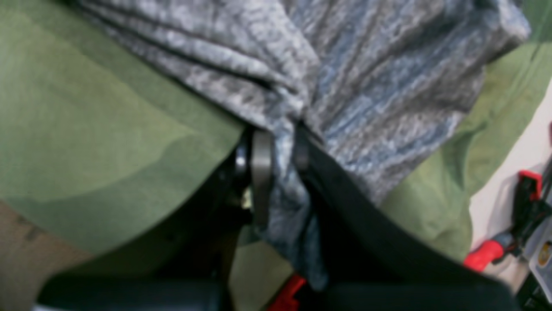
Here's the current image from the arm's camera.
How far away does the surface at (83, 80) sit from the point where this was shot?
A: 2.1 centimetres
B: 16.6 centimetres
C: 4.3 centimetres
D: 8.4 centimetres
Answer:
D
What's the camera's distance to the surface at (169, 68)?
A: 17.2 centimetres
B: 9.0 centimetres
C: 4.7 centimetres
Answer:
B
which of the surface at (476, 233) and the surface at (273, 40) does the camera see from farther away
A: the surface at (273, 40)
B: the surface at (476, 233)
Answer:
B
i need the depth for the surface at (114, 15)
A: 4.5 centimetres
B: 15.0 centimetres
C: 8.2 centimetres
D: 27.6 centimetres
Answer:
C
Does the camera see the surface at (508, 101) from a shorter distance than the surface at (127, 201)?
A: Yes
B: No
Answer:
B
